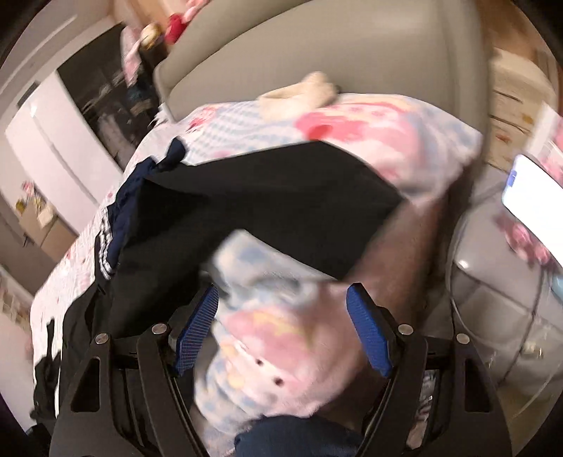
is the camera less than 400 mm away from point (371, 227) Yes.
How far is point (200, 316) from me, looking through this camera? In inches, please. It's about 3.4 in away.
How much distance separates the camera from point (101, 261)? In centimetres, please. 26.0 cm from the camera.
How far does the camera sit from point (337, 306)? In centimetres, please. 17.4 cm from the camera.
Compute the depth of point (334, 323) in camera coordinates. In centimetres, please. Maybe 17.1 cm.
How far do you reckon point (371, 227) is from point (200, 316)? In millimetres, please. It comes to 138 mm.
